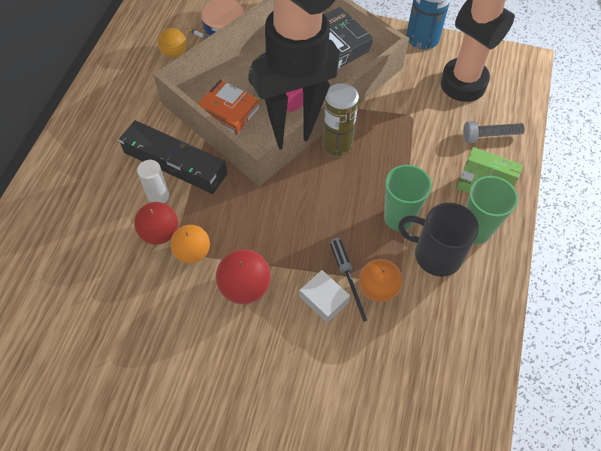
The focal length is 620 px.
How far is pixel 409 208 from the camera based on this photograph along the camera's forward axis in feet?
3.034

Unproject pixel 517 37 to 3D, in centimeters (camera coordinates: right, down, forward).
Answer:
(74.6, -64.5, 212.5)

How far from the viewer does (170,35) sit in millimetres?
1147

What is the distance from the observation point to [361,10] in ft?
3.772

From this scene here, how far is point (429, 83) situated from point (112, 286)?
67.6cm

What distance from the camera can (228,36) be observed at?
3.728 feet

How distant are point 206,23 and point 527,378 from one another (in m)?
1.127

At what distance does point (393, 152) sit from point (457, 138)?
4.78 inches

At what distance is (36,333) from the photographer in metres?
0.915

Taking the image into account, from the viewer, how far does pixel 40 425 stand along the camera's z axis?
0.849 meters

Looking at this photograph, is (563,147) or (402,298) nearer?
(402,298)

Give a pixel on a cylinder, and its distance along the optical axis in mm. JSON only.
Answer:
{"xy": [153, 181], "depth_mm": 966}

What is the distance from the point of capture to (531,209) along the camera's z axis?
3.363 feet

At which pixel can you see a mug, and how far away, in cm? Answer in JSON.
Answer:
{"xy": [447, 231], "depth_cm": 98.3}

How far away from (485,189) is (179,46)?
618 mm

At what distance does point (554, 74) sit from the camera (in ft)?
6.696

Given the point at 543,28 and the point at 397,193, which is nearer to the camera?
the point at 397,193

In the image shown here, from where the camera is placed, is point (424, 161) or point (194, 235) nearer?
point (194, 235)

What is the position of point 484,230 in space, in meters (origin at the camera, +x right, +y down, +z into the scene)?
(0.282, 0.007, 0.944)

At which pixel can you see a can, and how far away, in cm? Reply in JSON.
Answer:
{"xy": [219, 14], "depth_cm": 120.1}

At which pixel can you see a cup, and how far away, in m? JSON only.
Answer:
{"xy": [491, 201], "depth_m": 0.970}
